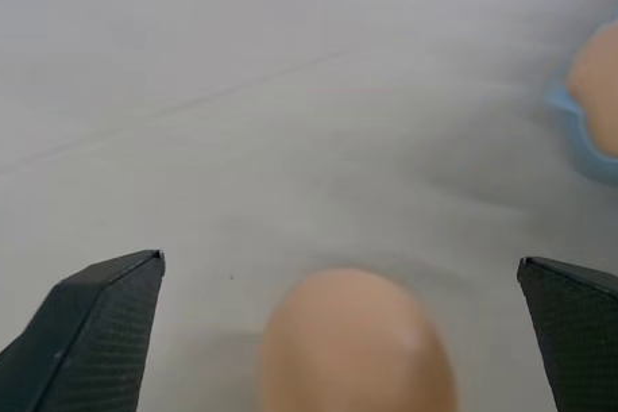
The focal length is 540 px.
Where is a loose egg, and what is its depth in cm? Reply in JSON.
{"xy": [358, 385], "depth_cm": 9.3}
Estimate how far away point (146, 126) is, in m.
0.205
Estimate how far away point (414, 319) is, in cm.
10.5
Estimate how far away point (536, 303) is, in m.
0.094
